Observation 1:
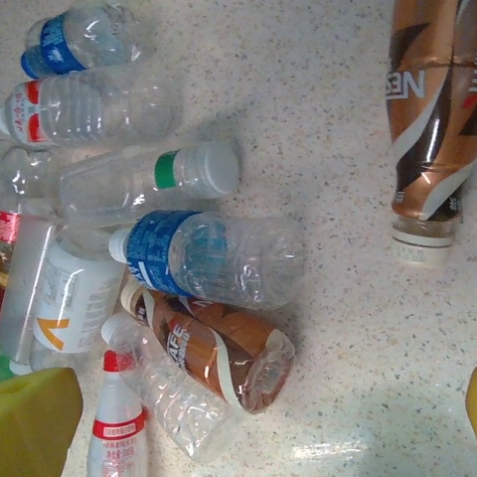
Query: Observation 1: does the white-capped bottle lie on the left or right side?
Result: left
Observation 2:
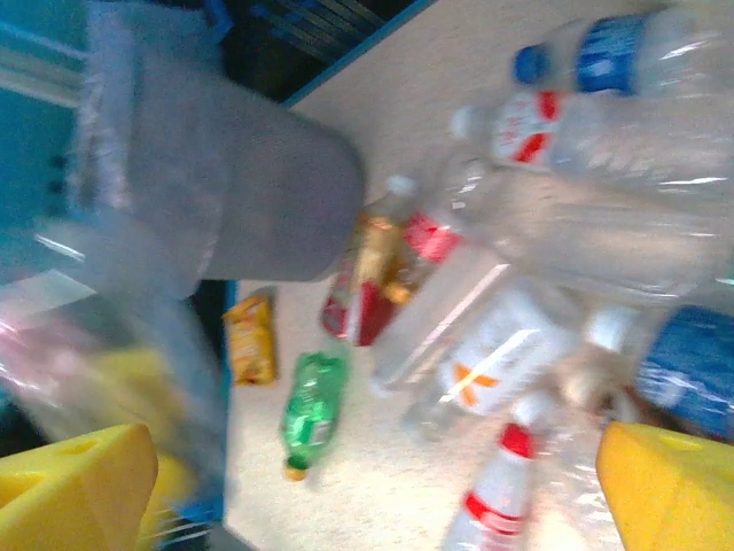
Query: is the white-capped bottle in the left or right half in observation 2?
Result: right
